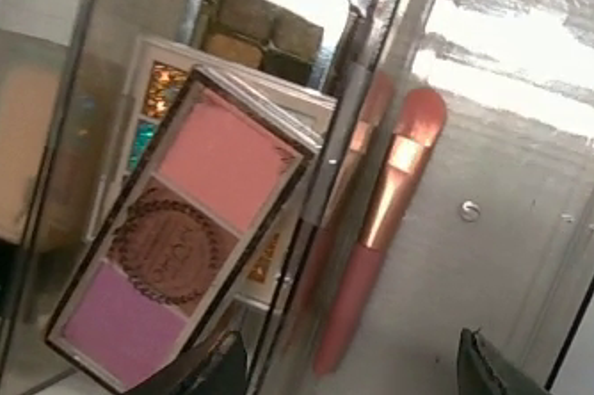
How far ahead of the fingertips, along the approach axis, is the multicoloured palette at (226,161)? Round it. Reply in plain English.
The fingertips would draw even with the multicoloured palette at (226,161) after a forward move of 7 centimetres.
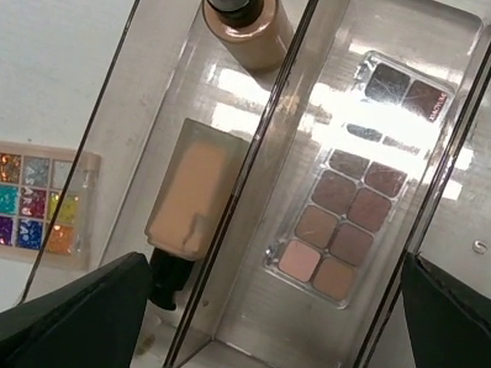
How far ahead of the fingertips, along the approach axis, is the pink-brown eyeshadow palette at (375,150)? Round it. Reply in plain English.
The fingertips would draw even with the pink-brown eyeshadow palette at (375,150) after a forward move of 11 centimetres.
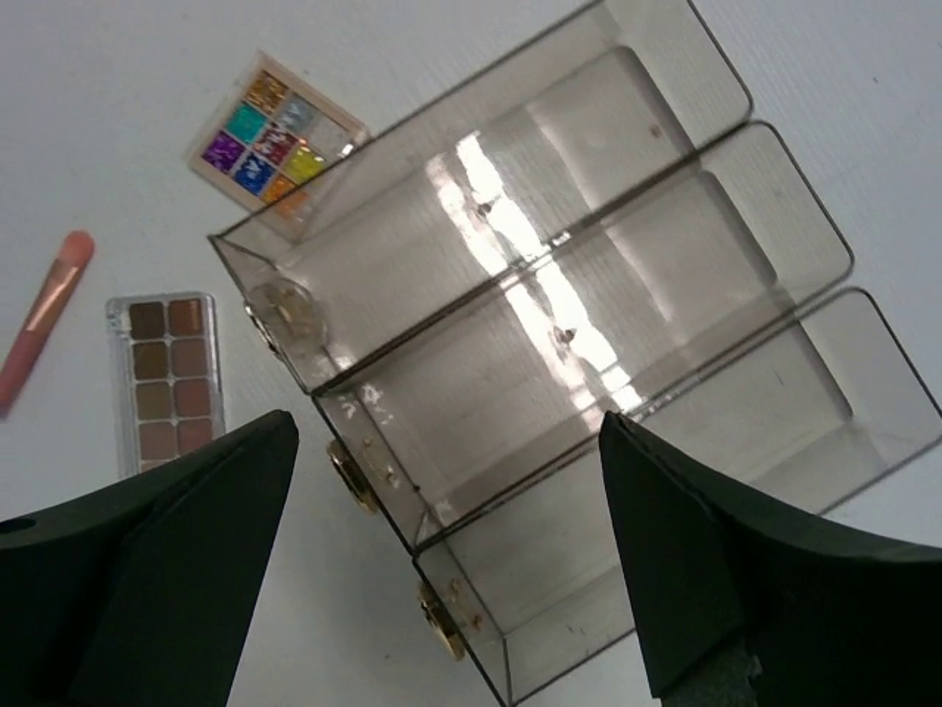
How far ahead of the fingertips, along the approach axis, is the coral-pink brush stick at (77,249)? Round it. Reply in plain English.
The fingertips would draw even with the coral-pink brush stick at (77,249) after a forward move of 15 centimetres.
